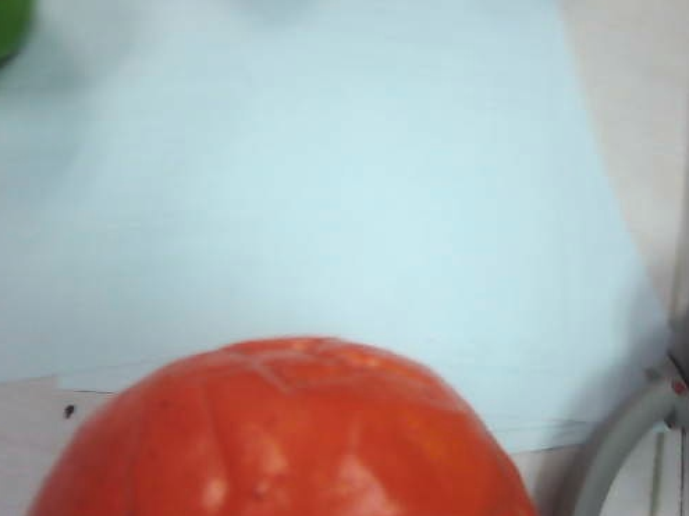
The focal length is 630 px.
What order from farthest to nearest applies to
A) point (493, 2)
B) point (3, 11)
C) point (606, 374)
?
point (493, 2) → point (606, 374) → point (3, 11)

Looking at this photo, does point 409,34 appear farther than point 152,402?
Yes

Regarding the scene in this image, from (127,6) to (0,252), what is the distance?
0.133 meters

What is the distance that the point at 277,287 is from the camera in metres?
0.267

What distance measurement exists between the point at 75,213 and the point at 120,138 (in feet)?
0.130

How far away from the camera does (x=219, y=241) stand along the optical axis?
0.889 ft

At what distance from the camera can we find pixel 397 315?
0.269 m

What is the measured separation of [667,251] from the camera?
0.298 m

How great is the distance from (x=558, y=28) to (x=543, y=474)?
229 millimetres

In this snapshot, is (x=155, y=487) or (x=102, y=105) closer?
(x=155, y=487)

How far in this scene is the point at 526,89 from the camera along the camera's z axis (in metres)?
0.323

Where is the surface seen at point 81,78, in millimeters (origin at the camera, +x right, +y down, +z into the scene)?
(-118, -81, 291)

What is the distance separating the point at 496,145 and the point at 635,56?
10.2 centimetres

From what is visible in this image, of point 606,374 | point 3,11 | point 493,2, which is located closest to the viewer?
point 3,11

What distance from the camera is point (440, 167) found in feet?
0.981

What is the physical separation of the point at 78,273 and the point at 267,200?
8.3cm

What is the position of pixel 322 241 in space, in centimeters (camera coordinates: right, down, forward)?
(-1.0, -0.7, 27.7)

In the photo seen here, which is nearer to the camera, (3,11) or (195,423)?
(195,423)

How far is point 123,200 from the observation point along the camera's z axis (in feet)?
0.893

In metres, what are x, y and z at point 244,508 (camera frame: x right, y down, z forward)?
(-0.011, 0.026, 0.066)

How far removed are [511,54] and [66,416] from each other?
0.267m

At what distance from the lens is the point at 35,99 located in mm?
284

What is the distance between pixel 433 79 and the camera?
0.317 metres
